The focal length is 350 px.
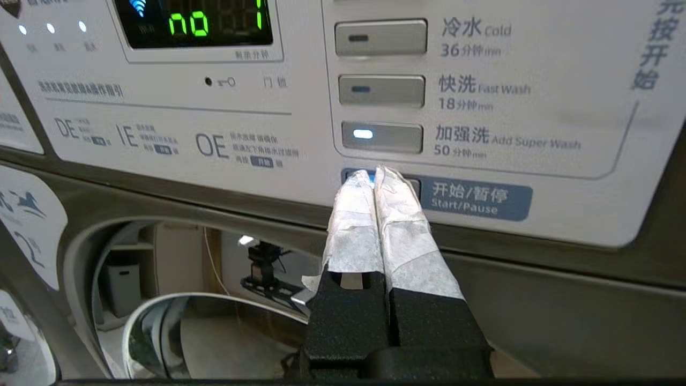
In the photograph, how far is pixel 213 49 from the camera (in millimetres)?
137

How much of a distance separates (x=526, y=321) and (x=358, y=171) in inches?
3.55

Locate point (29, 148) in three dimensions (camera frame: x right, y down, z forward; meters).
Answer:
(-0.208, -0.030, 0.225)

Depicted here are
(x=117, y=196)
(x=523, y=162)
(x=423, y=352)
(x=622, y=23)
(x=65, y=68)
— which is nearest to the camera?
(x=423, y=352)

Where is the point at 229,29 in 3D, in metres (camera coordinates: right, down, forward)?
(-0.044, -0.063, 0.131)

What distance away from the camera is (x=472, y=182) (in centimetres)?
12.4

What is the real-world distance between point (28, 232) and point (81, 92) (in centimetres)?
21.1

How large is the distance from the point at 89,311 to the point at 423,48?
17.50 inches

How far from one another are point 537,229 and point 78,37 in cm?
21.5

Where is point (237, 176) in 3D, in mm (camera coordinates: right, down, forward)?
(-51, -8, 165)

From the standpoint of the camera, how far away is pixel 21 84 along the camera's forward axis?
0.643 feet

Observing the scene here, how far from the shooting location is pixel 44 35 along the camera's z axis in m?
0.17

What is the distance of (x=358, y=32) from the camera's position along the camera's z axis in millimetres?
112

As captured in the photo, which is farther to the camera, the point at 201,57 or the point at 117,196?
the point at 117,196

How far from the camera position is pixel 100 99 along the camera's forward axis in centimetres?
17.4

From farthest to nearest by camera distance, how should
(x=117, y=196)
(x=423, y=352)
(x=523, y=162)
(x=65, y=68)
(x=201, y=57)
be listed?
(x=117, y=196)
(x=65, y=68)
(x=201, y=57)
(x=523, y=162)
(x=423, y=352)

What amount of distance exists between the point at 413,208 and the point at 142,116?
14.2 centimetres

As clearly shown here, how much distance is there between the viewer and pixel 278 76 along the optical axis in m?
0.13

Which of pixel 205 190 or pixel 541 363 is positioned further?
pixel 205 190

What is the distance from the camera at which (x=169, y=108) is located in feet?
0.52

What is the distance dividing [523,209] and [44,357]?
2.468 ft

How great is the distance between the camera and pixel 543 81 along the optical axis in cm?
9.9
